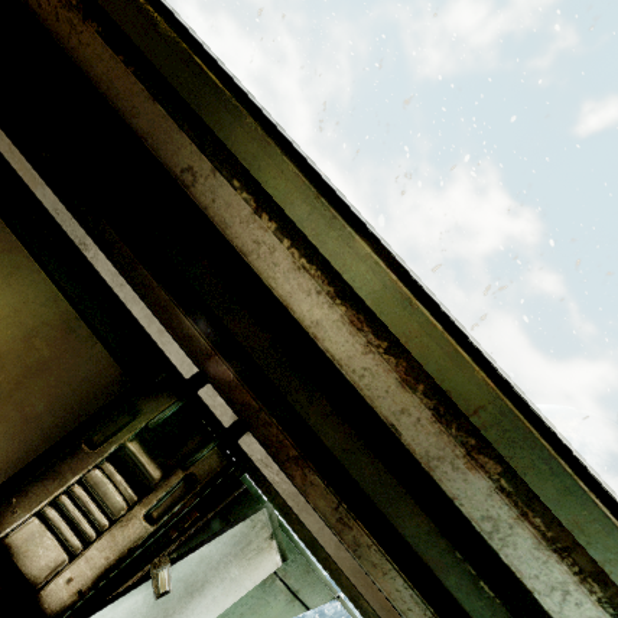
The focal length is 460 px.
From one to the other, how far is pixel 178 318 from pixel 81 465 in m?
0.39

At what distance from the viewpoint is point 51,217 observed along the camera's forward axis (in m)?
1.19

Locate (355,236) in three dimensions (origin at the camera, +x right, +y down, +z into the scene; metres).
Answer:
(0.09, -0.14, 0.89)

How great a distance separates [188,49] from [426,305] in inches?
27.3

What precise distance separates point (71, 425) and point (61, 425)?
0.9 inches

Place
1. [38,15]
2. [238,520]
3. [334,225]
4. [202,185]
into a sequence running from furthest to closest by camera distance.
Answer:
[238,520] > [38,15] > [202,185] > [334,225]

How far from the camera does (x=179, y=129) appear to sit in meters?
0.99

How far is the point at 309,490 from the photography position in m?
1.06

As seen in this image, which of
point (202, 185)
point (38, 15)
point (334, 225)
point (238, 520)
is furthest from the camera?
point (238, 520)

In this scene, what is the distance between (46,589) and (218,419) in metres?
0.49

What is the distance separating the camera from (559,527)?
86 centimetres

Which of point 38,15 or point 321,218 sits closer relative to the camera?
point 321,218

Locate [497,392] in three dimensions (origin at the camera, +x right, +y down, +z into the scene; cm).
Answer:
(34, 15, 85)

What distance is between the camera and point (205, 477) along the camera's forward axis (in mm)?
977

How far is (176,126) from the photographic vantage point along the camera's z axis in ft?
3.26

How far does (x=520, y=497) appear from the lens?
0.88 meters

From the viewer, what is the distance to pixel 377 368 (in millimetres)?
933

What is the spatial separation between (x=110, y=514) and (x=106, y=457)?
0.39ft

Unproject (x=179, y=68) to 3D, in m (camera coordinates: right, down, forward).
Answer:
(-0.27, -0.49, 0.96)

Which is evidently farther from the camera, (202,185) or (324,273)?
(202,185)

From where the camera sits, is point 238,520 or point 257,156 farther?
point 238,520

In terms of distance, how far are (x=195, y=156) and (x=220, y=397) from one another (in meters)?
0.55

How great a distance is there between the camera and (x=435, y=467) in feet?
3.05
